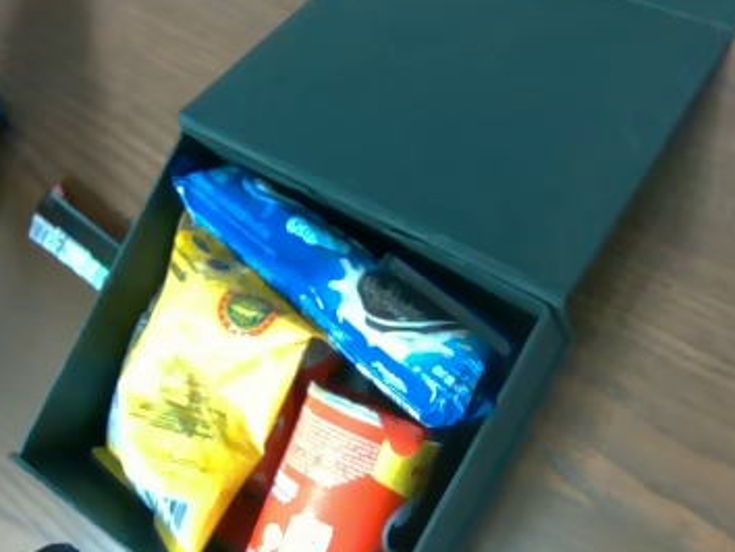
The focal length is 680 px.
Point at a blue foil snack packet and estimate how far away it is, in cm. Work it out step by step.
Pixel: (395, 333)
Edges: (311, 318), (367, 251)
Span in the image = √((367 − 311)² + (318 − 251)²) = 87 px
Actual span ≈ 3.7 cm
Depth = focal length × actual span ÷ span in the image = 680 × 3.7 ÷ 87 = 28.9 cm
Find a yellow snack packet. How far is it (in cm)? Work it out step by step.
Pixel: (214, 357)
Edges: (124, 362), (268, 433)
Span in the image = √((268 − 124)² + (433 − 362)²) = 161 px
Actual span ≈ 7.2 cm
Depth = focal length × actual span ÷ span in the image = 680 × 7.2 ÷ 161 = 30.4 cm
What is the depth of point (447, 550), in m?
0.310
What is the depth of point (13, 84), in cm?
46.1
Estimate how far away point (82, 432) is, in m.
0.342
